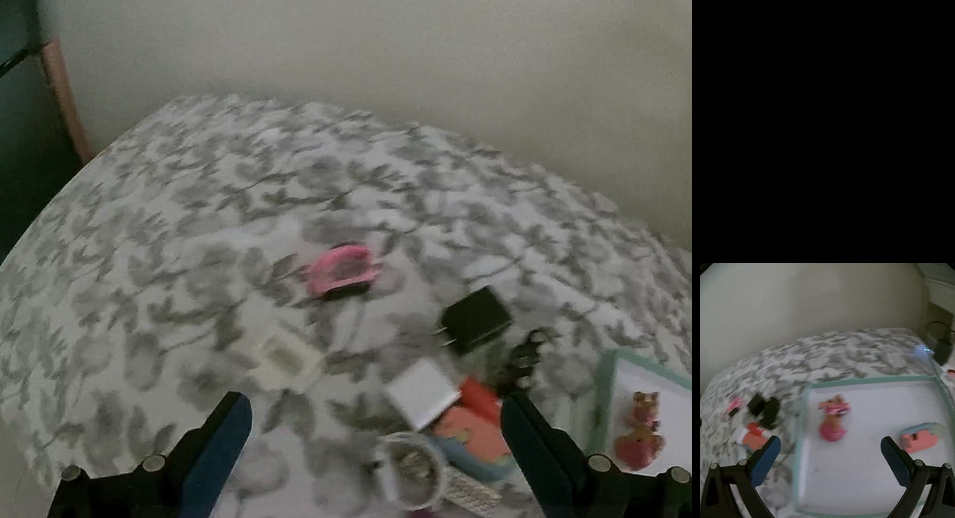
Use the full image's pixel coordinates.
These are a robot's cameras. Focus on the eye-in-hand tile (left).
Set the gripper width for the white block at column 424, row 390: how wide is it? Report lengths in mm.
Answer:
Around 45 mm, I'd say.
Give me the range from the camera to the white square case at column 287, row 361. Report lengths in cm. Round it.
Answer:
24 cm or so.
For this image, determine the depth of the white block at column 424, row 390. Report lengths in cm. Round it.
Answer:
Roughly 23 cm from the viewpoint.
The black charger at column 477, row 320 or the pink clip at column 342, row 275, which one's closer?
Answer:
The black charger is the nearer one.
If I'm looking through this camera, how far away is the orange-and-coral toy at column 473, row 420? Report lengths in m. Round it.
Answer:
0.23 m or so.
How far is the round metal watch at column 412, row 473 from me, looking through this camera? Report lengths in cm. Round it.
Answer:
Close to 21 cm.
